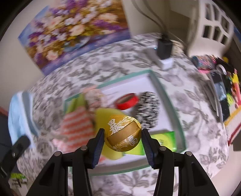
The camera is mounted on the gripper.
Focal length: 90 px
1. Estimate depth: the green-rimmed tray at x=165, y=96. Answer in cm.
21.4 cm
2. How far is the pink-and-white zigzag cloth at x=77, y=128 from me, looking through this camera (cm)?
19.8 cm
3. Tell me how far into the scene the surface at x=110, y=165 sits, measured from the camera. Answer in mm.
193 mm
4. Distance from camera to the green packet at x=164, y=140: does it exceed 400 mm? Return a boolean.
False
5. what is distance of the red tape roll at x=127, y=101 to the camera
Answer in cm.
20.5 cm
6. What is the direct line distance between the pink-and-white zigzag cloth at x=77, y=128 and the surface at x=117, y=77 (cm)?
19.8 cm
